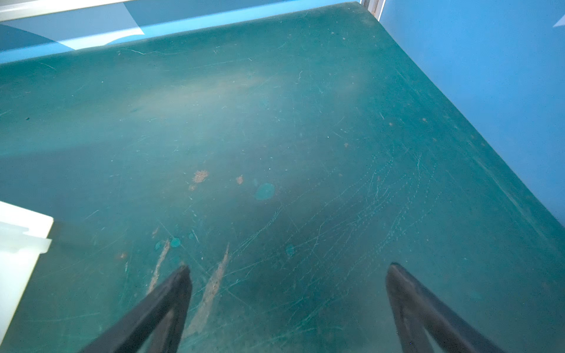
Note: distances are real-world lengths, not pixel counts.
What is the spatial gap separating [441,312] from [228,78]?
298mm

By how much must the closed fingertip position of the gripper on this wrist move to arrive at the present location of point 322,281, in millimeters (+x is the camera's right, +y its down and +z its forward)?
(31, 34, 59)

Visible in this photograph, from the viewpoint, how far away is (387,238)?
0.550 ft

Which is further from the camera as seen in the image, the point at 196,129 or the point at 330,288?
the point at 196,129

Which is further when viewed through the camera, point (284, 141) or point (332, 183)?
point (284, 141)

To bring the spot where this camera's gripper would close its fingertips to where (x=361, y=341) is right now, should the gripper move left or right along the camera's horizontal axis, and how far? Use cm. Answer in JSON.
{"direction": "right", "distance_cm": 5.4}

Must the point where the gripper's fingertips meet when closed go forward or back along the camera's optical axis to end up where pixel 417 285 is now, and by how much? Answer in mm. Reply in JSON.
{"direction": "back", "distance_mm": 18}

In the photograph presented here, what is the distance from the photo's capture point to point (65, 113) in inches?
9.98

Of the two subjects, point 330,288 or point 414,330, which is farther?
point 330,288

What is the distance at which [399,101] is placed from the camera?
0.249m

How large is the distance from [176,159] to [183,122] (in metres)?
0.050

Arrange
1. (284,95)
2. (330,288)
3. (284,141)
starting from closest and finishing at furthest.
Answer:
(330,288), (284,141), (284,95)

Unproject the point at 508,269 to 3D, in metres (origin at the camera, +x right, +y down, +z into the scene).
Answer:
(0.176, 0.077, 0.154)

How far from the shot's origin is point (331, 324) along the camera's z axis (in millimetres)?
140

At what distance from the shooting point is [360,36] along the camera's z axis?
0.326 m

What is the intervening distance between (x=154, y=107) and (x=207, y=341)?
24.5 centimetres

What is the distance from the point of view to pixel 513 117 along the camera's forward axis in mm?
202

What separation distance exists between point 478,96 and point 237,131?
11.10 inches

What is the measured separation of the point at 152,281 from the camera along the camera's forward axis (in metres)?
0.156

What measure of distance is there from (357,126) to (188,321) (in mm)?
230

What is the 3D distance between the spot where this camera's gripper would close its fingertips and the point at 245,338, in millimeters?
81

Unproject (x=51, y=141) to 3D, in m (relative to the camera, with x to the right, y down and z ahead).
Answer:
(-0.271, -0.025, 0.231)

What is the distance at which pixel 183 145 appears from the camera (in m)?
0.223

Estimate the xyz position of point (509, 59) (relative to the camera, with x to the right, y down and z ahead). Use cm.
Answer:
(23.1, -10.0, 20.1)

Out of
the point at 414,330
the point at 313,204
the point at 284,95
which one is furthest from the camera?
the point at 284,95

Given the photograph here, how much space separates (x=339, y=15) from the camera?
1.189ft

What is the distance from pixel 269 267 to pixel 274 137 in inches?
4.93
